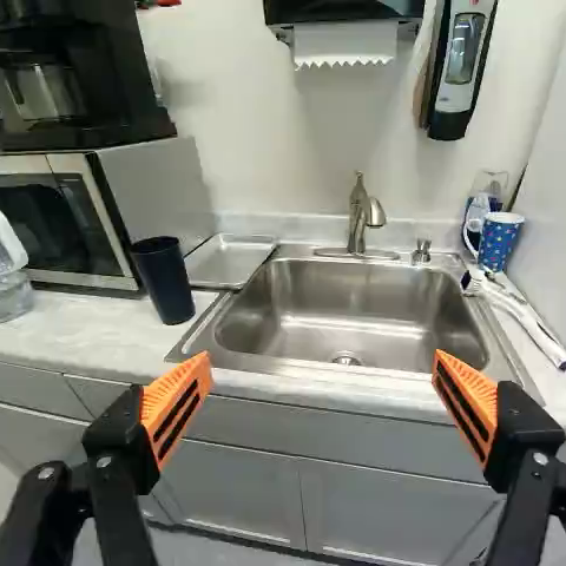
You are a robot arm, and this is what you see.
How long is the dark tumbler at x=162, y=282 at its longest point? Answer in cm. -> 17.1 cm
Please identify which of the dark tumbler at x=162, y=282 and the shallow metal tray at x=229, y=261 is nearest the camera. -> the dark tumbler
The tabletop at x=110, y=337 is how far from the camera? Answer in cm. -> 54.0 cm
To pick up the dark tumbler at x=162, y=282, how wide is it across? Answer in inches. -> 3.0 in
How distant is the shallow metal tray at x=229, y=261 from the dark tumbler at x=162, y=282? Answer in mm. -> 286 mm
